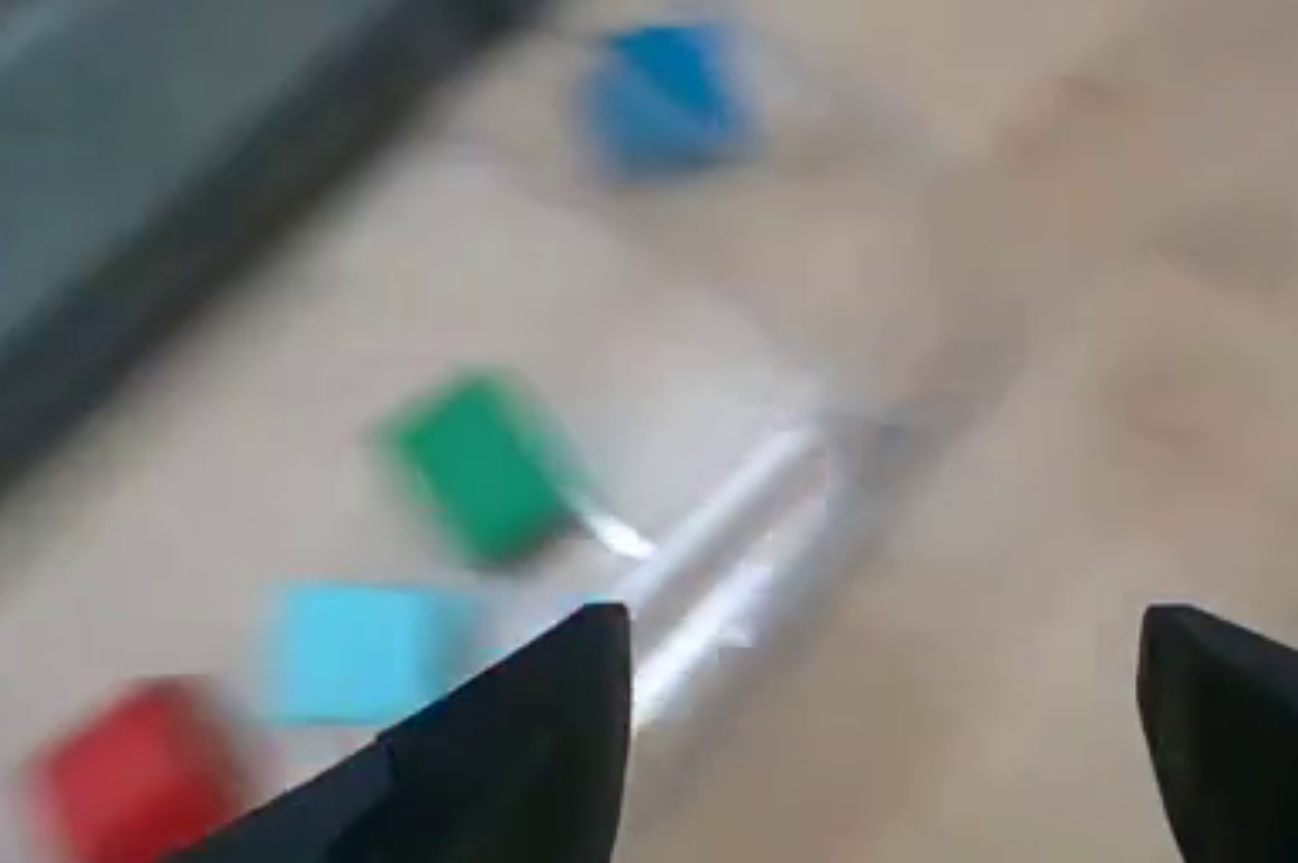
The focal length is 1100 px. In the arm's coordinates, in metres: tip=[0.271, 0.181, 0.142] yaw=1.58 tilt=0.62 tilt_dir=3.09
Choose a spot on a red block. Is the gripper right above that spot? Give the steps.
Red block: at (139, 780)
Going straight down, the gripper lands at: (801, 735)
Offset right in the image ≈ -0.141 m
Offset up in the image ≈ -0.011 m
Image right, in the arm's axes = (cos(yaw), sin(yaw)) = (cos(1.58), sin(1.58)) = (-0.009, 1.000)
Image up, in the arm's axes = (-sin(yaw), cos(yaw)) = (-1.000, -0.009)
Move = offset right * image right + offset up * image up = -0.141 * (-0.009, 1.000) + (-0.011) * (-1.000, -0.009) = (0.012, -0.141) m
Goal = tip + move = (0.271, 0.181) + (0.012, -0.141) = (0.283, 0.040) m
Length of the move = sqrt(0.012^2 + (-0.141)^2) = 0.142 m
Lined up (within 0.02 m)? 0.142 >= 0.02, so no
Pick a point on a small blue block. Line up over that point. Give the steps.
Small blue block: at (372, 642)
Going straight down, the gripper lands at: (801, 735)
Offset right in the image ≈ -0.094 m
Offset up in the image ≈ 0.018 m
Image right, in the arm's axes = (cos(yaw), sin(yaw)) = (cos(1.58), sin(1.58)) = (-0.009, 1.000)
Image up, in the arm's axes = (-sin(yaw), cos(yaw)) = (-1.000, -0.009)
Move = offset right * image right + offset up * image up = -0.094 * (-0.009, 1.000) + 0.018 * (-1.000, -0.009) = (-0.017, -0.094) m
Goal = tip + move = (0.271, 0.181) + (-0.017, -0.094) = (0.254, 0.087) m
Length of the move = sqrt((-0.017)^2 + (-0.094)^2) = 0.096 m
Lined up before the move (within 0.02 m)? 0.096 >= 0.02, so no
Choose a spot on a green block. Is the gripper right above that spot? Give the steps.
Green block: at (477, 450)
Going straight down, the gripper lands at: (801, 735)
Offset right in the image ≈ -0.073 m
Offset up in the image ≈ 0.060 m
Image right, in the arm's axes = (cos(yaw), sin(yaw)) = (cos(1.58), sin(1.58)) = (-0.009, 1.000)
Image up, in the arm's axes = (-sin(yaw), cos(yaw)) = (-1.000, -0.009)
Move = offset right * image right + offset up * image up = -0.073 * (-0.009, 1.000) + 0.060 * (-1.000, -0.009) = (-0.059, -0.074) m
Goal = tip + move = (0.271, 0.181) + (-0.059, -0.074) = (0.212, 0.107) m
Length of the move = sqrt((-0.059)^2 + (-0.074)^2) = 0.095 m
Lined up (within 0.02 m)? 0.095 >= 0.02, so no
